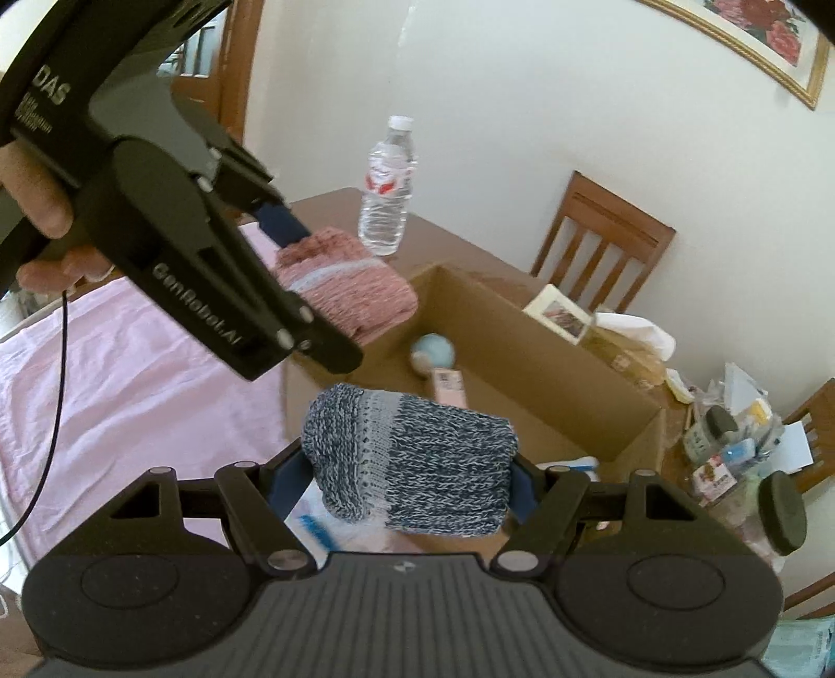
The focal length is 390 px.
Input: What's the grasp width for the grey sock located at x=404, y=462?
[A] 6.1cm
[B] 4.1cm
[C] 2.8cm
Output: B
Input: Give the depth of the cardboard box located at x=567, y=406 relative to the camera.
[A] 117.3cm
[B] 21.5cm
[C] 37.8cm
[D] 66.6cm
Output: C
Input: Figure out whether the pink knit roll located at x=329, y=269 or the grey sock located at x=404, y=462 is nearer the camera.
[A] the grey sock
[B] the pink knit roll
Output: A
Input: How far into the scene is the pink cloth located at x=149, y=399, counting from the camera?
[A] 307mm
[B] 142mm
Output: A
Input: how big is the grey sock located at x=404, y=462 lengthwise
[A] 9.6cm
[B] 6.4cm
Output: B
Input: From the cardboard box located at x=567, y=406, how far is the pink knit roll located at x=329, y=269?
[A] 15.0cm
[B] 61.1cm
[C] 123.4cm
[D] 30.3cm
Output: D
